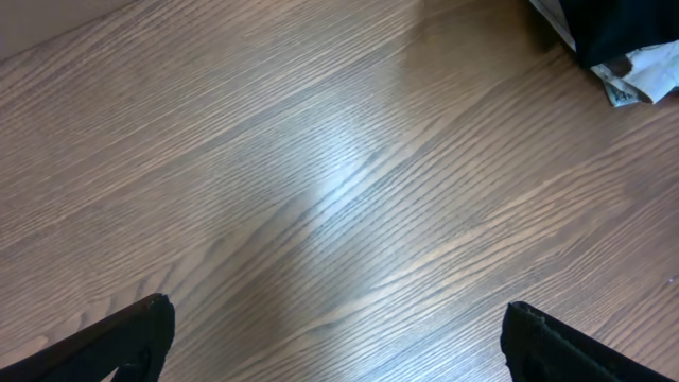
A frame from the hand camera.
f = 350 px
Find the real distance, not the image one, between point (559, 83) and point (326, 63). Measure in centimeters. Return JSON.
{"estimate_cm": 26.5}

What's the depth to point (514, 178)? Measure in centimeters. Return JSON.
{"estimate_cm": 37.6}

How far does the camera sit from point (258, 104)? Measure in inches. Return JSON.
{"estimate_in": 14.0}

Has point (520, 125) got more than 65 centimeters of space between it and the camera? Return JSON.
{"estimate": false}

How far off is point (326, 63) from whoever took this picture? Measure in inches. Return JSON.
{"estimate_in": 14.3}

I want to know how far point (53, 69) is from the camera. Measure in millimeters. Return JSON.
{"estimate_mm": 338}

